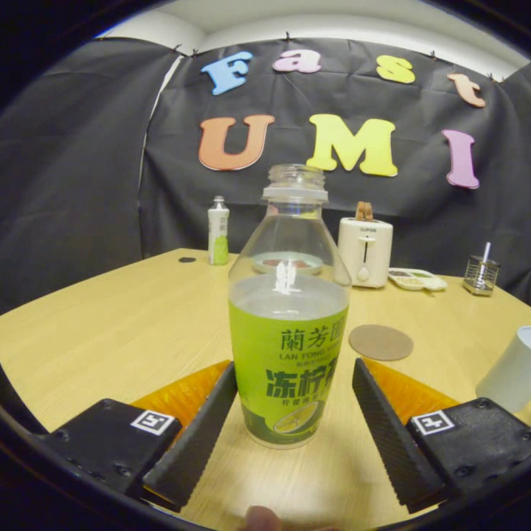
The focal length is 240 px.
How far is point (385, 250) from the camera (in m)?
0.50
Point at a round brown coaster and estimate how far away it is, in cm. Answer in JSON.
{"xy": [379, 341], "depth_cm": 28.8}
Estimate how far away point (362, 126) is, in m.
0.72
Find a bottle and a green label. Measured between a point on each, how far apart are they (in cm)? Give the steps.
Bottle: pixel (290, 281), depth ≈ 9.5 cm
Green label: pixel (284, 349), depth ≈ 9.4 cm
Gap in the image plane ≈ 3.3 cm
Depth gap = 9.5 − 9.4 = 0.1 cm
Straight-line distance = √(gap in the image plane² + depth gap²) = √(3.3² + 0.1²) = 3.3 cm
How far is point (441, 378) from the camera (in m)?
0.20
